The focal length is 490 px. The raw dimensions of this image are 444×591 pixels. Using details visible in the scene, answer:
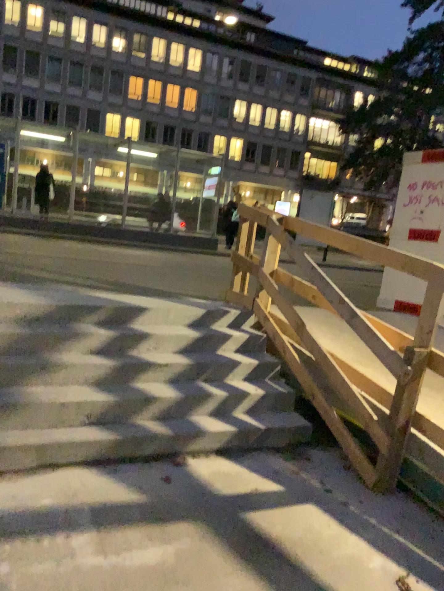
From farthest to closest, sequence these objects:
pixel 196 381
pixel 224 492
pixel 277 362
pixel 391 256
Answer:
1. pixel 277 362
2. pixel 196 381
3. pixel 391 256
4. pixel 224 492

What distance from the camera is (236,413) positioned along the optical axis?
378 cm

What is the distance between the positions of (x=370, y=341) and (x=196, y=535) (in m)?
1.64

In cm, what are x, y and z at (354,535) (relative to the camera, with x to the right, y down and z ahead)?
(75, 140, 277)

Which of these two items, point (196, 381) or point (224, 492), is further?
point (196, 381)

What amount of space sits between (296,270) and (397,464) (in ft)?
5.60

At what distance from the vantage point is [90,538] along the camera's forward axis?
2.51 metres

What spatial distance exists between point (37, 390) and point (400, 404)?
2.45 meters

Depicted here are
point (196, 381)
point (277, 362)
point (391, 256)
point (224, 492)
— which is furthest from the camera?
point (277, 362)

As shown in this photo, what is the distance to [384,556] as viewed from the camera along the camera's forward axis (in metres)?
2.62

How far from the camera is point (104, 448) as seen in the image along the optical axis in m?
3.19

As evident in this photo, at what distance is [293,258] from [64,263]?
2.18 meters

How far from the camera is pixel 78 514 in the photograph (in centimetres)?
270

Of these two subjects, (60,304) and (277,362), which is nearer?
(60,304)

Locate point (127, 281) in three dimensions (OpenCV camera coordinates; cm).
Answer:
(-92, -7, 481)

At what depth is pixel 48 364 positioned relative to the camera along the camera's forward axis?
365 cm

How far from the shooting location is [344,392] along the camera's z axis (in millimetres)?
3695

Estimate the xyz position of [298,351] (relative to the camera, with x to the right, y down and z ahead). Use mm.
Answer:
(675, 543, 4285)

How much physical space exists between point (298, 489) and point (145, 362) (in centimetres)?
153

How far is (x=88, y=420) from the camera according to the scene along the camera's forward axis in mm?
3342

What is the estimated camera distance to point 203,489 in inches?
121

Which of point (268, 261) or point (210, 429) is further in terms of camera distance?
point (268, 261)

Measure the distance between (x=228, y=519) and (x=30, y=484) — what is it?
1169mm
